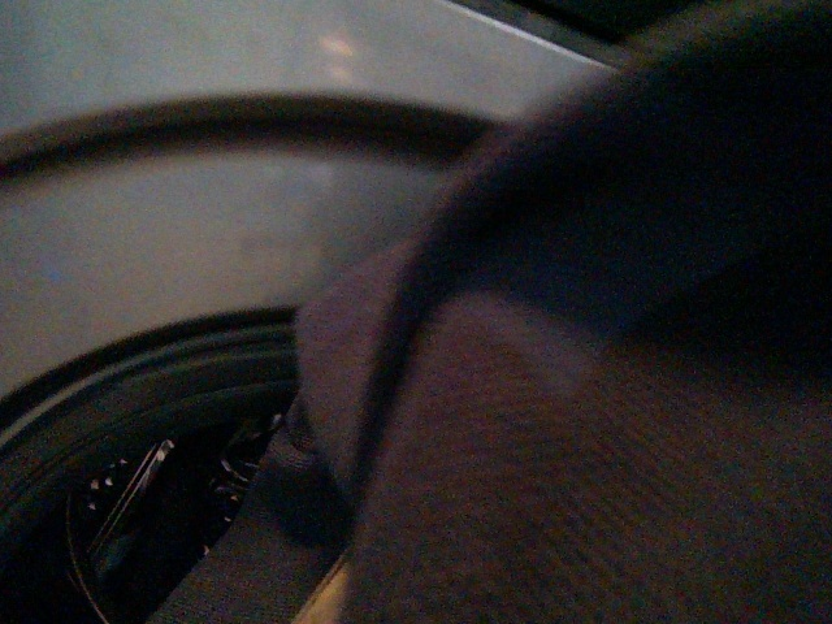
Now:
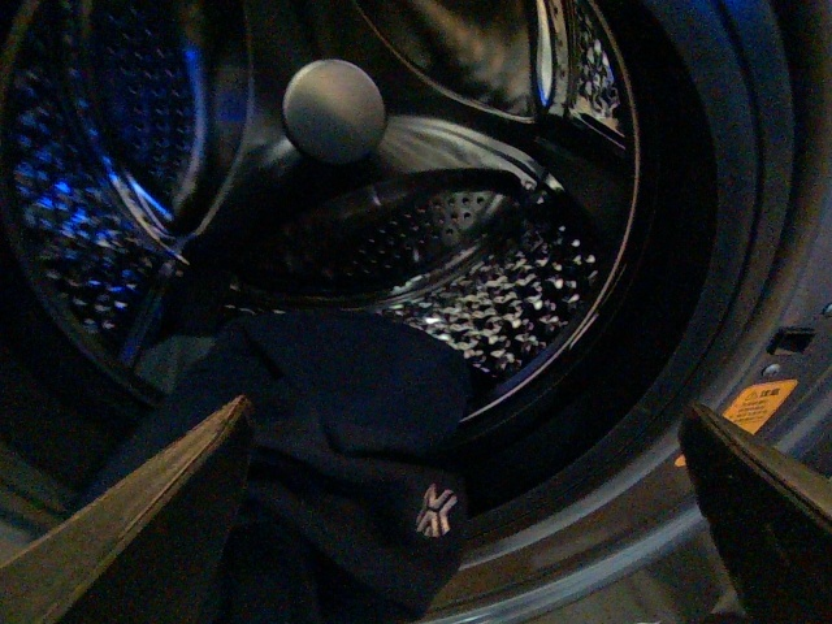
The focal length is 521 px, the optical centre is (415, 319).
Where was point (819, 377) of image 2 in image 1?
out of view
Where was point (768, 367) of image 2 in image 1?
out of view
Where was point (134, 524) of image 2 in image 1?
on the gripper
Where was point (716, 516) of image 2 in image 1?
on the gripper
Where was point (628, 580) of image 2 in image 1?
out of view
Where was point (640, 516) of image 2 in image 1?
out of view
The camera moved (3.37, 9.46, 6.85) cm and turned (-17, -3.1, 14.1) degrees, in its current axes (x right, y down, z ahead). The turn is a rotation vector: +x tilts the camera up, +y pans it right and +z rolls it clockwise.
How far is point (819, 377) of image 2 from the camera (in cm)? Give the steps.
In image 1: out of view, so can't triangulate
Depth by eye: about 25.5 cm
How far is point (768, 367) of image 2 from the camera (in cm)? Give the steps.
In image 1: out of view, so can't triangulate
Depth by eye: about 24.8 cm
